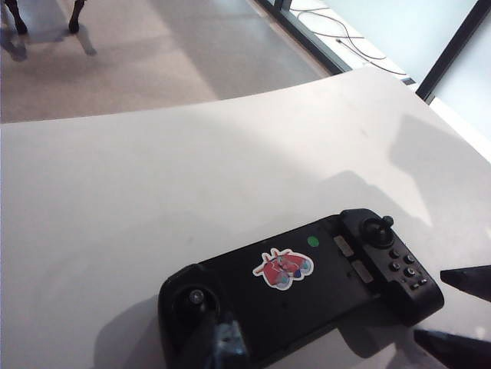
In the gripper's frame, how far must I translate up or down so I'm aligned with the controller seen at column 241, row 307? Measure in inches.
down 4.4 in
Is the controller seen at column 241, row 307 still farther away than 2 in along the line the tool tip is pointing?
yes
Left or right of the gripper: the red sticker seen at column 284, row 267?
right
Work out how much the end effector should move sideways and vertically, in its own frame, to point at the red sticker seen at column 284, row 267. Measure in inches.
right 1.3 in; down 4.4 in
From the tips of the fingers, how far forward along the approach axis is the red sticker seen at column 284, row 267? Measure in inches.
5.7 in
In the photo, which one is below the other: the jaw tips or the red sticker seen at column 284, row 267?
the jaw tips
